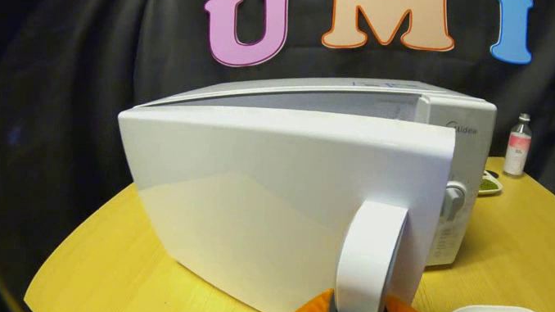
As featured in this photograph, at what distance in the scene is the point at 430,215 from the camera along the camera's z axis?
95 millimetres

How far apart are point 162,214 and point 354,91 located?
0.798ft

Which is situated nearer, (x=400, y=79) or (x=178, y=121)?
(x=178, y=121)

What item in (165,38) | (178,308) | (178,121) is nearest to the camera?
(178,121)

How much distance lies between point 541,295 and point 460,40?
25.79 inches

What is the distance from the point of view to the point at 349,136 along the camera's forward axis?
0.105 metres

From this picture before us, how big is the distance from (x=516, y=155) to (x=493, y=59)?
30.2 cm

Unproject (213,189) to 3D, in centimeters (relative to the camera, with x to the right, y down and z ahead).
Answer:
(-4.5, 2.4, 17.5)

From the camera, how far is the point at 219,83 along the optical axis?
0.778m

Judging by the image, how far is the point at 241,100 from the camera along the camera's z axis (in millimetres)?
260

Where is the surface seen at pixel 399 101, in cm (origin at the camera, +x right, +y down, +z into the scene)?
(10.9, -6.1, 21.9)

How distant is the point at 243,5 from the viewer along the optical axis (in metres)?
0.662

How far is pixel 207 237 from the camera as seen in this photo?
0.217 meters

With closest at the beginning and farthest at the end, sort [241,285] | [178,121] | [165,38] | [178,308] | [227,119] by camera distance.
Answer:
1. [227,119]
2. [178,121]
3. [241,285]
4. [178,308]
5. [165,38]

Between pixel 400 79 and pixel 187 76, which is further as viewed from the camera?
pixel 187 76

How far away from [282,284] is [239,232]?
0.057 m

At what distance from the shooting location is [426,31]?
50.3 cm

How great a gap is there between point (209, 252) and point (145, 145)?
0.126m

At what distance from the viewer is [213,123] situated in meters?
0.151

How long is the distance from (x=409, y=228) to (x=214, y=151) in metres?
0.119

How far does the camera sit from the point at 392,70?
1.894 feet

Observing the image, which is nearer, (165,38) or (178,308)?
(178,308)

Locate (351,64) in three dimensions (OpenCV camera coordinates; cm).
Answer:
(17.1, -26.9, 61.1)
